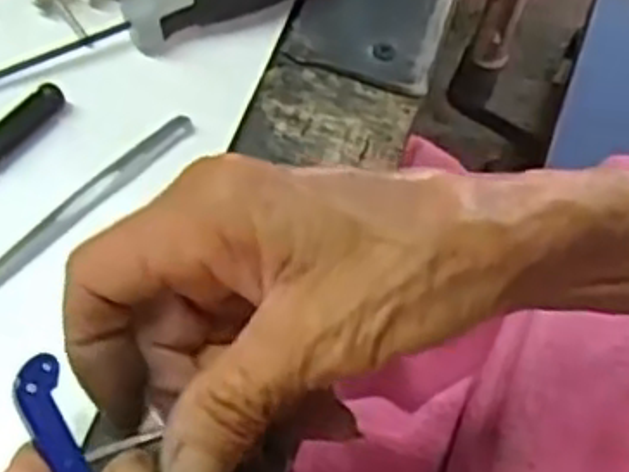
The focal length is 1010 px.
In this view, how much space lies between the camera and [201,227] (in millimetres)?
234

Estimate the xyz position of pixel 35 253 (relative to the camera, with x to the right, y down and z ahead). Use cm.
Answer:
(-8.5, 0.5, 30.5)

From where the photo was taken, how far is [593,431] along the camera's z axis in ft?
1.132

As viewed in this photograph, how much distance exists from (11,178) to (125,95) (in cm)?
5.1

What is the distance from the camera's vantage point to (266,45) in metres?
0.360

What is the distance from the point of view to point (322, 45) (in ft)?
1.189

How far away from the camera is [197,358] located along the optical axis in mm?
263

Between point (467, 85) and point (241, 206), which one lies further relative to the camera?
point (467, 85)

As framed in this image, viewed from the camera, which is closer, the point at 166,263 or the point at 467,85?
the point at 166,263

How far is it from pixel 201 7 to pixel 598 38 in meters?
0.911

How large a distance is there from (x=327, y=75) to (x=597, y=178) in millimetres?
126

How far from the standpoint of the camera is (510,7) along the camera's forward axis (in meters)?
1.064

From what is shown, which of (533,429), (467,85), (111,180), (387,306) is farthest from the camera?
(467,85)

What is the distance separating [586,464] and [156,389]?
15.2 cm

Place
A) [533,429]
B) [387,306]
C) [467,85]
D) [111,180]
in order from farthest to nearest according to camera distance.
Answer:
[467,85] > [533,429] > [111,180] > [387,306]

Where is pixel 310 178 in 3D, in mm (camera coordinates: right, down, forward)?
(-1, -13, 236)

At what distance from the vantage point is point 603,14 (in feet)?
3.908

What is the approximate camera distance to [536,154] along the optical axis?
3.921 feet

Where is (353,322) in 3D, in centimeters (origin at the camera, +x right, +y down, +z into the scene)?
(0.9, 1.9, 22.6)

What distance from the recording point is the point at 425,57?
0.360 m

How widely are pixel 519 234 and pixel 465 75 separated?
0.920 m

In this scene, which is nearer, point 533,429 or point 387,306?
point 387,306

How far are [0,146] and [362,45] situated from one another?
13.2 cm
